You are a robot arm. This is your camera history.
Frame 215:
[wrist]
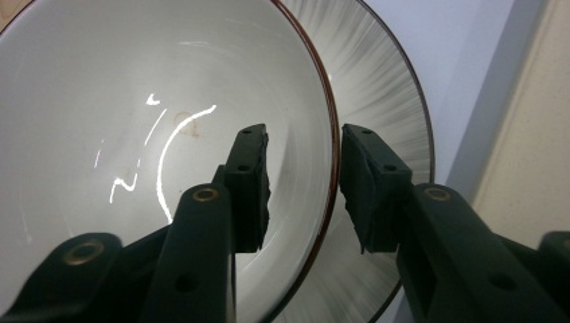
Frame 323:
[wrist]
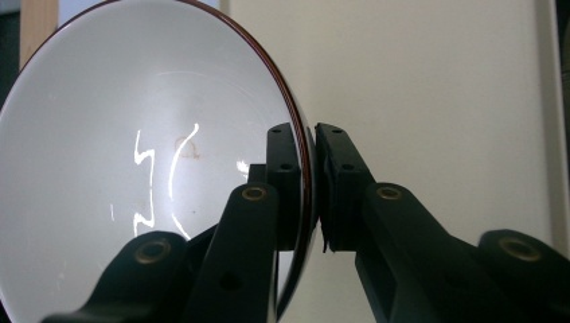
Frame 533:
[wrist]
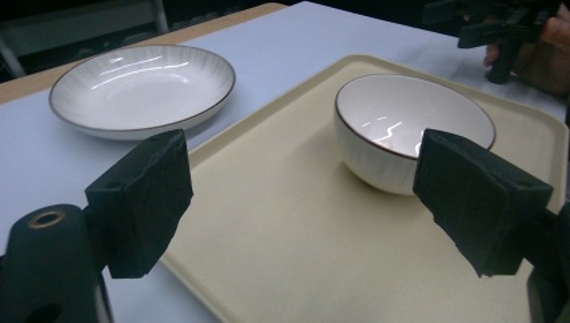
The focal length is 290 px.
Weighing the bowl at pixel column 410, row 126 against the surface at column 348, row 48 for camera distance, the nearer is the bowl at pixel column 410, row 126.
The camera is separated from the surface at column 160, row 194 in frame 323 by sixteen centimetres.
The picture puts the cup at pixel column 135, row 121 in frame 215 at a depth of fifteen centimetres.
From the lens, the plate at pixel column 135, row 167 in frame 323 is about sixteen centimetres away.
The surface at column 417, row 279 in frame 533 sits nineteen centimetres from the camera.
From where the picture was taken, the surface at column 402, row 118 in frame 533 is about twenty-five centimetres away.
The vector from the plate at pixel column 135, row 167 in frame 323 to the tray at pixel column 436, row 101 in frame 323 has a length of twenty-three centimetres.
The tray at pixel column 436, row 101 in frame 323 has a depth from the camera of twenty-four centimetres.
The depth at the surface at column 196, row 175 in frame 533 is twenty-five centimetres.
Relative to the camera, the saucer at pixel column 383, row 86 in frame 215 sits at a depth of thirteen centimetres.
